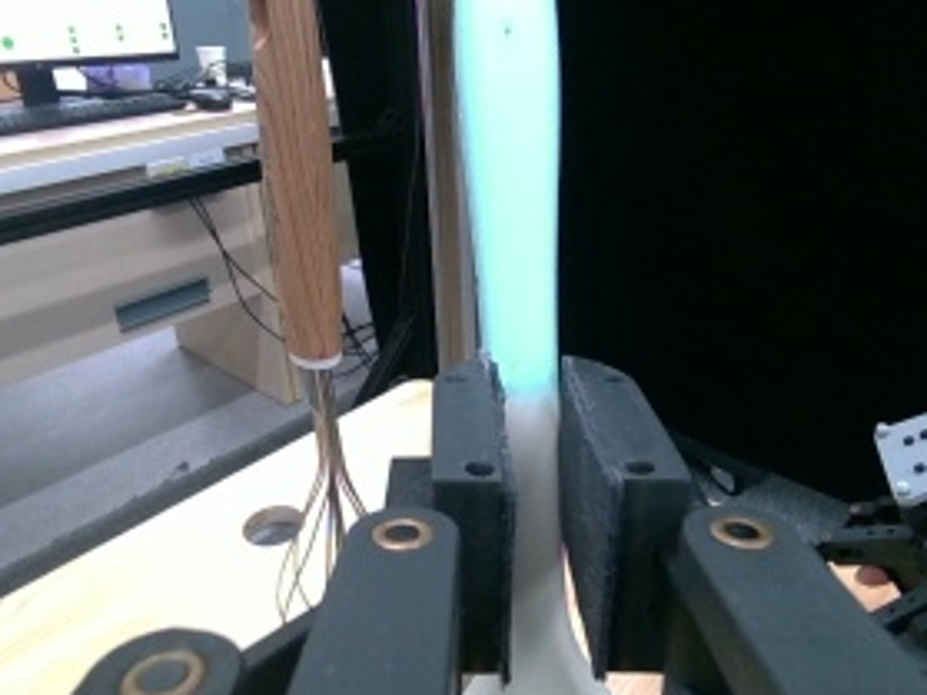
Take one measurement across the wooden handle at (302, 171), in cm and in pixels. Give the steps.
Actual size ≈ 1.8 cm
Opposite edges: (265, 174), (331, 169)
Size in the image = √((331 − 265)² + (174 − 169)²) = 66 px
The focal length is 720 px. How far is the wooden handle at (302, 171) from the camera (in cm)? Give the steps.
Depth = focal length × actual size / size in the image = 720 × 1.8 / 66 = 19.6 cm
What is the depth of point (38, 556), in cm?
139.9
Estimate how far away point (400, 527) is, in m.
0.07
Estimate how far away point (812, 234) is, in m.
1.13
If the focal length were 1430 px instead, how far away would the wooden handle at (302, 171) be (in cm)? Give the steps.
Depth = focal length × actual size / size in the image = 1430 × 1.8 / 66 = 39.0 cm
